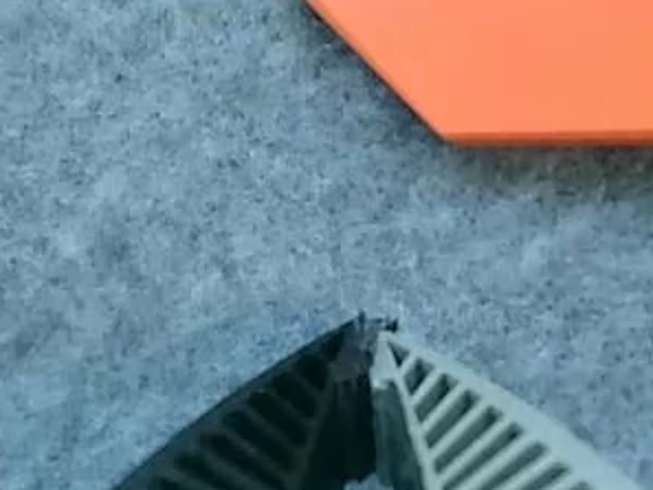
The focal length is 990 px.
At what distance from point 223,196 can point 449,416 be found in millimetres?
53

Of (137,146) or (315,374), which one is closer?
(315,374)

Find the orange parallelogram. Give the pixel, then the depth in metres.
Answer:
(557,42), 0.121 metres

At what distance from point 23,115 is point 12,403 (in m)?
0.043

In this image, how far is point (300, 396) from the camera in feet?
0.387

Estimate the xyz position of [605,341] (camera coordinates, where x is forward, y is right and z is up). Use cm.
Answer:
(12.8, 3.7, -1.3)

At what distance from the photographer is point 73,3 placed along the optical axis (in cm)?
15.3

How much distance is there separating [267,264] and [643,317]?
0.172ft

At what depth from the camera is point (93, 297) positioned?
15.0cm

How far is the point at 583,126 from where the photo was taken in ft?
0.396

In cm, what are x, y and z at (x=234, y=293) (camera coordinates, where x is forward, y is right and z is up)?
(14.4, -1.3, -0.7)

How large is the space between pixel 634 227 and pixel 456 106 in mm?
29

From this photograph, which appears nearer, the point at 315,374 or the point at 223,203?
the point at 315,374

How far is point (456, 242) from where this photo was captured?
13.5 cm

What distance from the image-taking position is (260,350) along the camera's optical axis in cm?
14.2

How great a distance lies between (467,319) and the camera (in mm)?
134

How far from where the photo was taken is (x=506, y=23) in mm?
124
